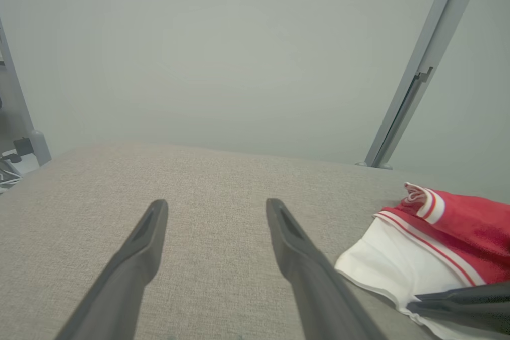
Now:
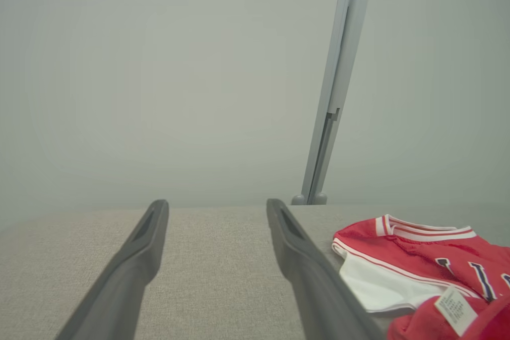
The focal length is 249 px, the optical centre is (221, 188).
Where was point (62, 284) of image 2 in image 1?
[138, 199]
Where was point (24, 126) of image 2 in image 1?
[91, 51]
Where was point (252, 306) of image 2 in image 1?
[339, 249]
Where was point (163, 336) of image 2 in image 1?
[245, 260]
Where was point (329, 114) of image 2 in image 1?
[418, 74]
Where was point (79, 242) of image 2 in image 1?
[149, 165]
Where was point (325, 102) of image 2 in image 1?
[416, 60]
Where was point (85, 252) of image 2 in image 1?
[156, 174]
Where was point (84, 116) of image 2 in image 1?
[150, 45]
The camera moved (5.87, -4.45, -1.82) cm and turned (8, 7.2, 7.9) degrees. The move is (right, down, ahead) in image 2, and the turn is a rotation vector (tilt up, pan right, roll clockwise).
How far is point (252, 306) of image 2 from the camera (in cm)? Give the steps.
Same point in image 1: (339, 249)
Lens distortion: small
Corrected for the turn = (339, 249) rotated by (-8, -7.2, -7.9) degrees = (316, 268)
Disparity in x = 316 - 252 = 64 px
Pixels from centre = 316 - 221 = 95 px
Depth = (focal length * move right - pixels from centre * move ahead) / disparity = (249 * 5.87 - 95 * (-1.82)) / 64 = (1461.63 - (-172.9)) / 64 = 1634.53 / 64 = 25.5 cm
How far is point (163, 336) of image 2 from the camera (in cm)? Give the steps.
Same point in image 1: (245, 260)
Lens distortion: small
Corrected for the turn = (245, 260) rotated by (-8, -7.2, -7.9) degrees = (227, 297)
Disparity in x = 227 - 163 = 64 px
Pixels from centre = 227 - 221 = 6 px
Depth = (focal length * move right - pixels from centre * move ahead) / disparity = (249 * 5.87 - 6 * (-1.82)) / 64 = (1461.63 - (-10.92)) / 64 = 1472.55 / 64 = 23.0 cm
